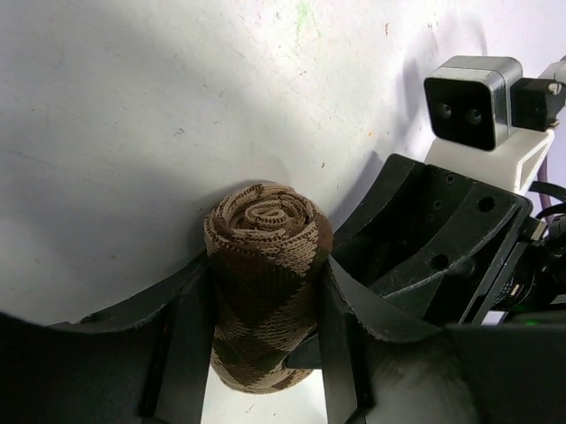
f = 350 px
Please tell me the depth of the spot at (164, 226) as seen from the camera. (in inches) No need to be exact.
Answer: Looks like 5 inches.
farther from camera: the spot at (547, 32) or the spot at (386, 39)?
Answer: I think the spot at (547, 32).
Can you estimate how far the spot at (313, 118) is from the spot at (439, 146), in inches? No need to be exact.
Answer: I get 4 inches.
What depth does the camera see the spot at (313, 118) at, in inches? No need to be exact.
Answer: I'd estimate 6 inches.
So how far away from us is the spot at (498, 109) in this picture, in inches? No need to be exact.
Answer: Looks like 7 inches.
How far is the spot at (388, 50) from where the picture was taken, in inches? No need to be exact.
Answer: Looks like 7 inches.
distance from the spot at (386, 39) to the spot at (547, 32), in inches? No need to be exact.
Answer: Close to 14 inches.
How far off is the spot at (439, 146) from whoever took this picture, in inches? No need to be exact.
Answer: The spot at (439, 146) sits about 8 inches away.
